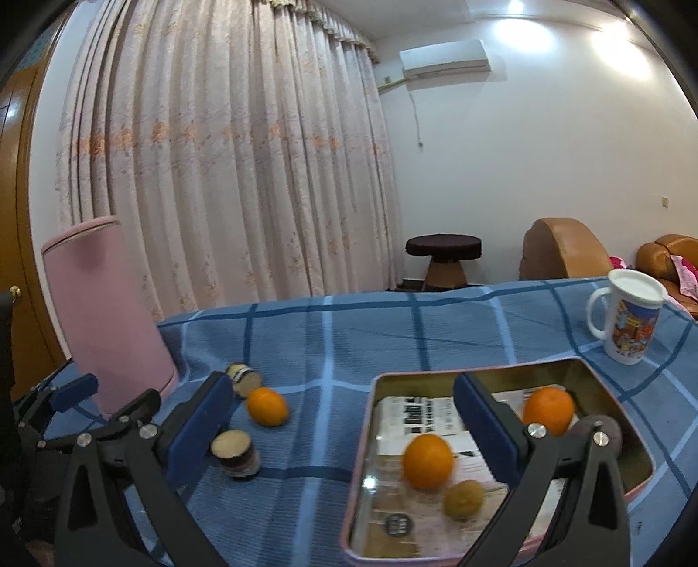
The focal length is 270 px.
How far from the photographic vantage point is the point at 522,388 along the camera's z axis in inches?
7.73

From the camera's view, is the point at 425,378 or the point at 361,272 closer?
the point at 425,378

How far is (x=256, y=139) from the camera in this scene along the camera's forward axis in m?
1.143

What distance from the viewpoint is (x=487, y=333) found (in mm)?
277

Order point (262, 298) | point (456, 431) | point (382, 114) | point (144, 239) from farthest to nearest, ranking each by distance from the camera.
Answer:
point (382, 114)
point (262, 298)
point (144, 239)
point (456, 431)

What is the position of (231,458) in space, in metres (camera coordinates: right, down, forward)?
(-0.079, 0.116, 0.158)

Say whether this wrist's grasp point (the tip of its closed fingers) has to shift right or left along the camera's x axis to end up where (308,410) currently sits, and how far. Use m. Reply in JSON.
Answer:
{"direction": "left", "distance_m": 0.031}

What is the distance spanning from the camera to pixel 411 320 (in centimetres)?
30.2

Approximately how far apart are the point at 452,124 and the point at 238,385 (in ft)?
8.402

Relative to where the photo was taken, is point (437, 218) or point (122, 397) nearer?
point (122, 397)

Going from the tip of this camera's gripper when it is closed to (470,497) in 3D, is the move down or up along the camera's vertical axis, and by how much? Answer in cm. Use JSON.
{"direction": "down", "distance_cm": 8.1}

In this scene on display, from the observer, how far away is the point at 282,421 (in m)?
0.222

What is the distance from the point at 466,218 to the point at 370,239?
0.951 metres

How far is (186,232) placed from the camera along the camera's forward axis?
948 millimetres

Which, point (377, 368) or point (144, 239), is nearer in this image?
point (377, 368)

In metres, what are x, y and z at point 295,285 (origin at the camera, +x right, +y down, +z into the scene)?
(-0.244, -0.069, 1.416)

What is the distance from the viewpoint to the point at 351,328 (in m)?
0.306

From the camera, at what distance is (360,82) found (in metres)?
1.754

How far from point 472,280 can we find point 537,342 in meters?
2.355

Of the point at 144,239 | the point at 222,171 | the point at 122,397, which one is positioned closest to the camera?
the point at 122,397

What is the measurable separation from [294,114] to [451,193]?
1.584 m

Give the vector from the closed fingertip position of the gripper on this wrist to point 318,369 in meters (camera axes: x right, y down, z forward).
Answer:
(-0.026, 0.040, 0.154)

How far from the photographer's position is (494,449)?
67 millimetres

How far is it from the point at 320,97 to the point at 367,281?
1.451 meters

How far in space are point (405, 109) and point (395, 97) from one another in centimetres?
17.4

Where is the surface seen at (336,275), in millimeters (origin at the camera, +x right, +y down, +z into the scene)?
(-28, -154, 1764)

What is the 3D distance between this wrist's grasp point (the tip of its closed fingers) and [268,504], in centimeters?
12.3
